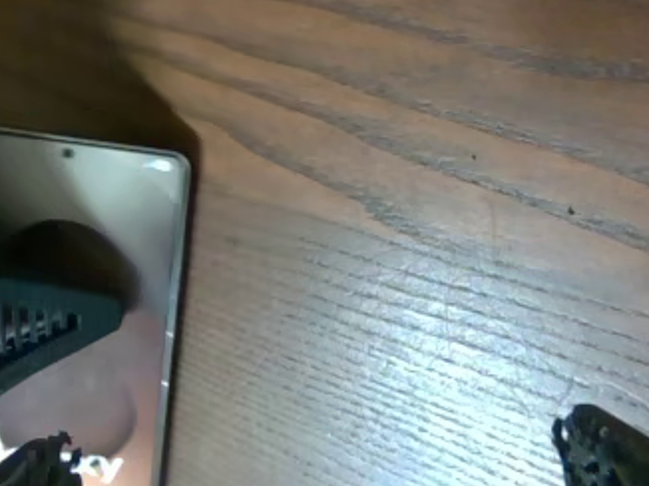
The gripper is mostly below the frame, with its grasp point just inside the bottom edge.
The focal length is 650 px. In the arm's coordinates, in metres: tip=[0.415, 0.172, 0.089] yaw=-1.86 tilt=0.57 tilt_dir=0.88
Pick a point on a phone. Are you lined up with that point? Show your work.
Phone: pixel (72, 204)
Where the gripper would land: (473, 301)
Offset right in the image ≈ -0.129 m
Offset up in the image ≈ 0.019 m
Image right, in the arm's axes = (cos(yaw), sin(yaw)) = (cos(-1.86), sin(-1.86)) = (-0.285, -0.958)
Image up, in the arm's axes = (-sin(yaw), cos(yaw)) = (0.958, -0.285)
Move = offset right × image right + offset up × image up = -0.129 × (-0.285, -0.958) + 0.019 × (0.958, -0.285) = (0.055, 0.118) m
New position = tip + move = (0.415, 0.172) + (0.055, 0.118) = (0.470, 0.290) m
Length of the move = √(0.055² + 0.118²) = 0.130 m
Lined up (within 0.02 m)? 0.130 ≥ 0.02, so no
